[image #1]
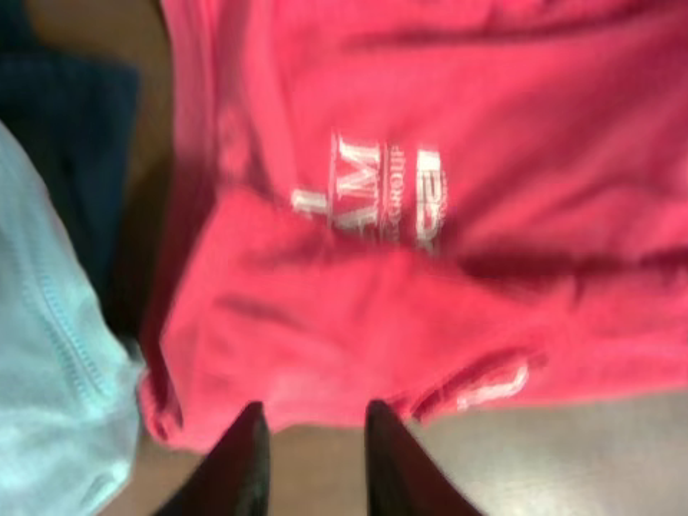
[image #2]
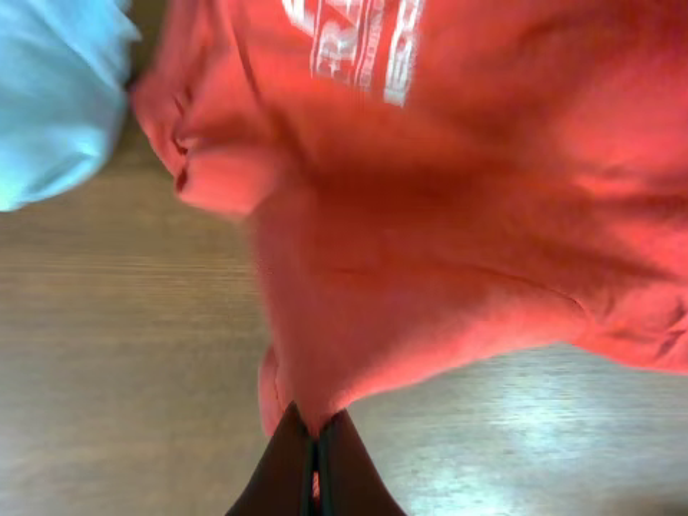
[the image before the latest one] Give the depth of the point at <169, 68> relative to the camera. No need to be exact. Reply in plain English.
The z-distance from the camera to the point at <169, 68> is 24 cm.
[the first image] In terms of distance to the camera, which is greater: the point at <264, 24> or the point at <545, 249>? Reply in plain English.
Of the point at <264, 24> and the point at <545, 249>, the one farther from the camera is the point at <545, 249>.
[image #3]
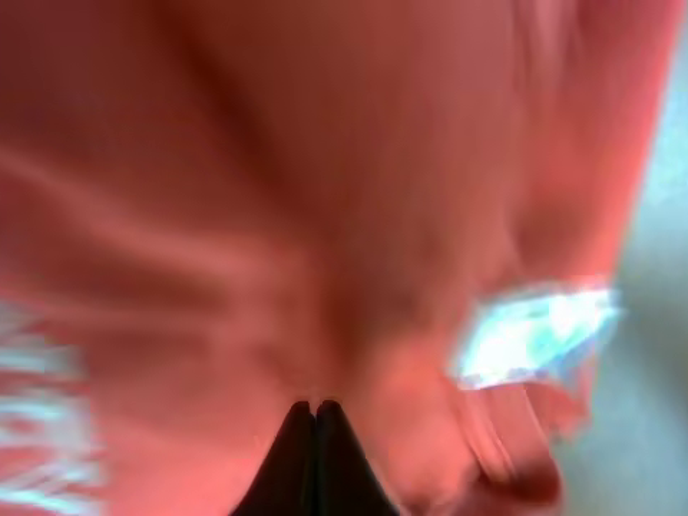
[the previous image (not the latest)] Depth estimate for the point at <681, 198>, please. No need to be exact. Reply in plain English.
The depth of the point at <681, 198> is 33 cm.
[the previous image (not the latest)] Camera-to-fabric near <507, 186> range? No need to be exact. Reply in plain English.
Along the camera's viewing axis, the fabric near <507, 186> is 31 cm out.
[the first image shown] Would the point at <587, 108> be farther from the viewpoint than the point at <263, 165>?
yes
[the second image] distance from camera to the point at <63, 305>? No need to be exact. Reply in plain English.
The photo places the point at <63, 305> at a depth of 26 cm.
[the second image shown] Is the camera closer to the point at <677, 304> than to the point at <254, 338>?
no
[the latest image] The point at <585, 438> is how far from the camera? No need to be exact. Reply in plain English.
The point at <585, 438> appears at a camera distance of 20 cm.
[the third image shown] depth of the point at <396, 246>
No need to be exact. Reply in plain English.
The point at <396, 246> sits 13 cm from the camera.
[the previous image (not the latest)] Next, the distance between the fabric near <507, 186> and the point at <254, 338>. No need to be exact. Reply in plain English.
The estimated distance from the point at <254, 338> to the fabric near <507, 186> is 19 cm.
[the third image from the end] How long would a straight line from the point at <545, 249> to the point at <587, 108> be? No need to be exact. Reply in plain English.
A straight line from the point at <545, 249> to the point at <587, 108> would be 9 cm long.
